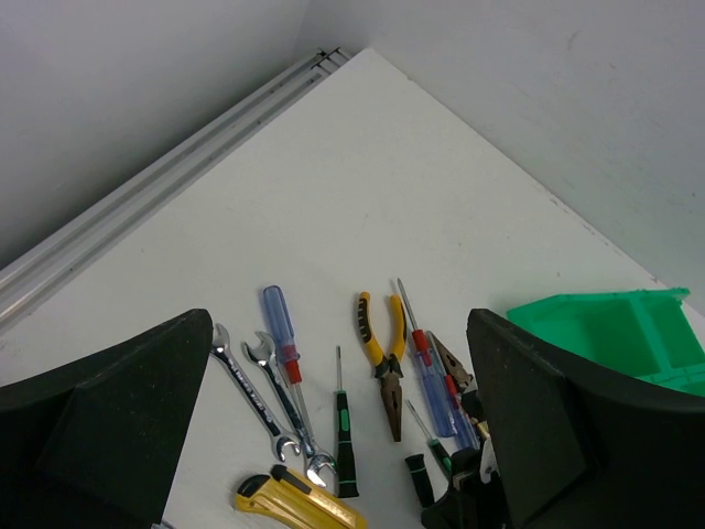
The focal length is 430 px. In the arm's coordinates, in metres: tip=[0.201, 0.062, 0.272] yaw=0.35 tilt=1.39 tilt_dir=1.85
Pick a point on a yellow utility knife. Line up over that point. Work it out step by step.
Yellow utility knife: pixel (284, 496)
Where the gripper would land: (233, 429)
Gap right in the image ≈ 0.049 m
Gap up in the image ≈ -0.054 m
Image right, in the arm's axes = (cos(yaw), sin(yaw)) = (cos(0.35), sin(0.35)) = (0.939, 0.343)
Image up, in the arm's axes = (-sin(yaw), cos(yaw)) = (-0.343, 0.939)
Move = gap right × image right + gap up × image up = 0.049 × (0.939, 0.343) + (-0.054) × (-0.343, 0.939) = (0.065, -0.034) m
New position = tip + move = (0.201, 0.062) + (0.065, -0.034) = (0.266, 0.028) m
Length of the move = √(0.065² + (-0.034)²) = 0.073 m
Lined up before the move (within 0.02 m)? 0.073 ≥ 0.02, so no
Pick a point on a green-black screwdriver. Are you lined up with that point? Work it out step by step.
Green-black screwdriver: pixel (346, 457)
Where the gripper would land: (233, 429)
Gap right in the image ≈ 0.106 m
Gap up in the image ≈ -0.021 m
Image right, in the arm's axes = (cos(yaw), sin(yaw)) = (cos(0.35), sin(0.35)) = (0.939, 0.343)
Image up, in the arm's axes = (-sin(yaw), cos(yaw)) = (-0.343, 0.939)
Move = gap right × image right + gap up × image up = 0.106 × (0.939, 0.343) + (-0.021) × (-0.343, 0.939) = (0.107, 0.017) m
New position = tip + move = (0.201, 0.062) + (0.107, 0.017) = (0.308, 0.079) m
Length of the move = √(0.107² + 0.017²) = 0.108 m
Lined up (within 0.02 m)? 0.108 ≥ 0.02, so no
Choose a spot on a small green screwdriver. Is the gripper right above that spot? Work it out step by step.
Small green screwdriver: pixel (442, 456)
Where the gripper would land: (233, 429)
Gap right in the image ≈ 0.214 m
Gap up in the image ≈ -0.016 m
Image right, in the arm's axes = (cos(yaw), sin(yaw)) = (cos(0.35), sin(0.35)) = (0.939, 0.343)
Image up, in the arm's axes = (-sin(yaw), cos(yaw)) = (-0.343, 0.939)
Move = gap right × image right + gap up × image up = 0.214 × (0.939, 0.343) + (-0.016) × (-0.343, 0.939) = (0.206, 0.058) m
New position = tip + move = (0.201, 0.062) + (0.206, 0.058) = (0.407, 0.120) m
Length of the move = √(0.206² + 0.058²) = 0.214 m
Lined up (within 0.02 m)? 0.214 ≥ 0.02, so no
